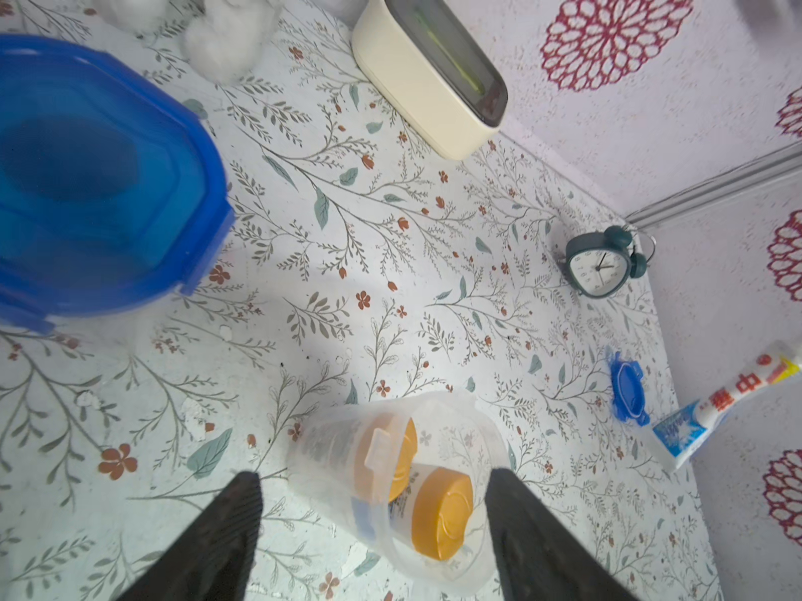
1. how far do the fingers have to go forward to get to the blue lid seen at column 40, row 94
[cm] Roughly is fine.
Approximately 6cm
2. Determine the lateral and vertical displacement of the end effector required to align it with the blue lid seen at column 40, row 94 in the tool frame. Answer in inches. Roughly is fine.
Left: 4in, up: 4in
